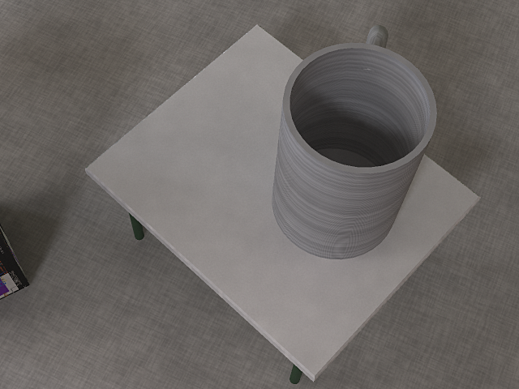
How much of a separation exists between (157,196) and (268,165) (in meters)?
0.064

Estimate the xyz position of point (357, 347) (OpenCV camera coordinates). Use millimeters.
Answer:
(60, 95, 512)

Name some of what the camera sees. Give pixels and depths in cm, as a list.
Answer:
- mug (350, 128): 44.4 cm

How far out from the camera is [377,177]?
35.6cm

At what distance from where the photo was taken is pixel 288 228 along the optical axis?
43.4 centimetres

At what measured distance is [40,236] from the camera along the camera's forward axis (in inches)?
21.13

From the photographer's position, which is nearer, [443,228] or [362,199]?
[362,199]

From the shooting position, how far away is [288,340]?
16.49 inches

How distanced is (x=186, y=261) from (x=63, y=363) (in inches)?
4.82

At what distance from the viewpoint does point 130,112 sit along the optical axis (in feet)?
1.906

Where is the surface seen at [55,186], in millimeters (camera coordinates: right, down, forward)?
(-136, -5, 553)

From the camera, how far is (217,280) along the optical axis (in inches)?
16.99

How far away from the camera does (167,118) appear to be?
474mm

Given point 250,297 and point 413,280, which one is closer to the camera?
point 250,297

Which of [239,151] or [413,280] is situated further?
[413,280]

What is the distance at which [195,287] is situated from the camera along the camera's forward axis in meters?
0.525

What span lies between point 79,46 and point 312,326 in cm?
29.8

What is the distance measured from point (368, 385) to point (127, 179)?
192 mm
